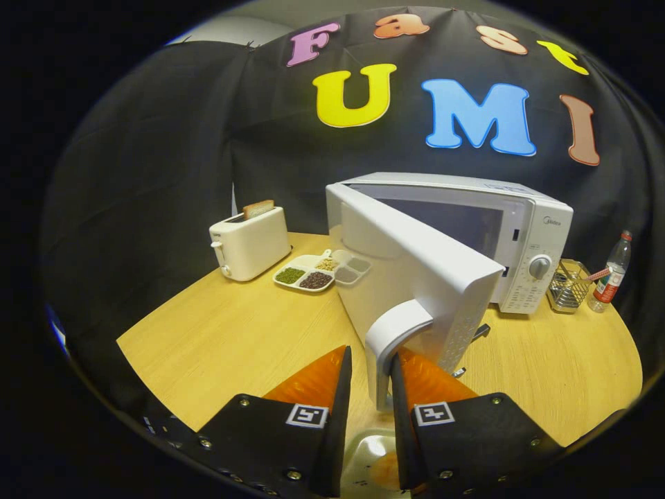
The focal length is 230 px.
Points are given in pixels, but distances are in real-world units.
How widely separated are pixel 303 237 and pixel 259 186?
1.085 ft

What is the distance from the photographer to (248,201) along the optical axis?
952mm

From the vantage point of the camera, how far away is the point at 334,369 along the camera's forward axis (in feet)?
0.344

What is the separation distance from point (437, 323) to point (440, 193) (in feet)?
0.799

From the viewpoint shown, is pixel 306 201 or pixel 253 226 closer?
pixel 253 226

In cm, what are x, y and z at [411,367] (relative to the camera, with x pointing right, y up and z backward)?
(4.0, -7.2, -10.0)

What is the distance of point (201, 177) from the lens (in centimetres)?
78.1

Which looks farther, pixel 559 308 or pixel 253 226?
pixel 253 226

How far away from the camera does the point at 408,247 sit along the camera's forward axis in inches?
5.22

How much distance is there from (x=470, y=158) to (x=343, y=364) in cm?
69.2

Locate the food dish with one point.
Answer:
(372, 464)

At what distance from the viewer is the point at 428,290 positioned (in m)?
0.116

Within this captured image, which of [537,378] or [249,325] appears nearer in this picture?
[537,378]

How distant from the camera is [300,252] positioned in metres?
0.707

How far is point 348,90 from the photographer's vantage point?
601 millimetres

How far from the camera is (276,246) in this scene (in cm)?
63.2

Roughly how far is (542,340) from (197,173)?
3.827 feet

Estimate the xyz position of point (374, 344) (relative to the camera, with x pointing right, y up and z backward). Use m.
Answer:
(0.023, -0.064, -0.121)

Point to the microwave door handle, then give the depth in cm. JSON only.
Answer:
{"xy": [395, 341], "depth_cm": 11.2}
